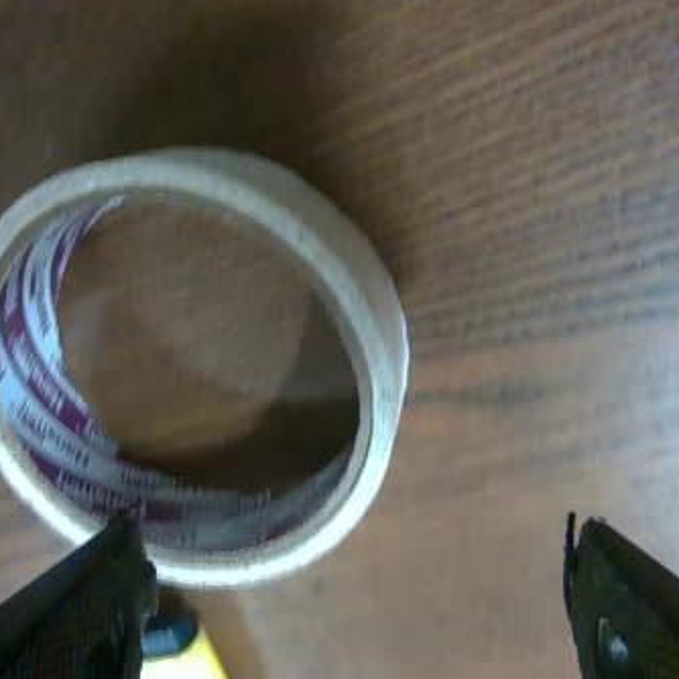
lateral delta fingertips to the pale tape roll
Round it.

Should be 0.03 m left.

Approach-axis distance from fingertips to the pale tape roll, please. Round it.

Looks like 0.04 m.

